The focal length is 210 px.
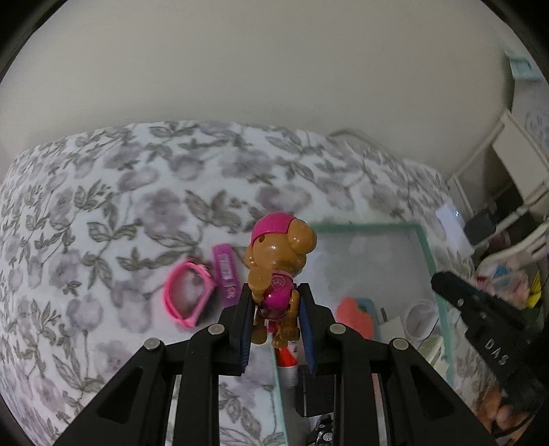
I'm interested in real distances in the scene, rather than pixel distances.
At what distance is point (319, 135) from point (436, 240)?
0.281 metres

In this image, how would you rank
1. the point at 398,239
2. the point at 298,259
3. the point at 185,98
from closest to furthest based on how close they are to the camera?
the point at 298,259 → the point at 398,239 → the point at 185,98

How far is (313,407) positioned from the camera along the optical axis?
13.8cm

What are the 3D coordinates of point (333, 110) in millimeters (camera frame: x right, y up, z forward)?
(110, 231, 330)

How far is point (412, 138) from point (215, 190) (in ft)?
1.400

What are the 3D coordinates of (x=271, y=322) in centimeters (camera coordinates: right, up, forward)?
(-0.1, -5.1, 11.8)

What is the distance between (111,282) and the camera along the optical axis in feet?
0.596

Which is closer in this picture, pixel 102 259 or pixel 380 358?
pixel 380 358

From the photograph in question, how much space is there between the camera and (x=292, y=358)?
0.163 m

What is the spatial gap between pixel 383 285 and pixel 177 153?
1.106 ft

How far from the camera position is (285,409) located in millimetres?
155

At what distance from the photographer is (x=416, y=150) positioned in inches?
15.08

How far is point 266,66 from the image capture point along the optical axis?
259mm

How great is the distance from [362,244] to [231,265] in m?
0.162

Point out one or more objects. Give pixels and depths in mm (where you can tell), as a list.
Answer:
- teal-rimmed white box (424,247): 244 mm
- purple bar (226,274): 201 mm
- white charger (391,326): 182 mm
- floral bedspread (103,213): 214 mm
- pink watch band (187,295)
- brown toy dog (279,266): 114 mm

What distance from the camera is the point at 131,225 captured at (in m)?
0.215

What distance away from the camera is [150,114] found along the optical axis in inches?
12.25

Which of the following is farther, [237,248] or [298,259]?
[237,248]
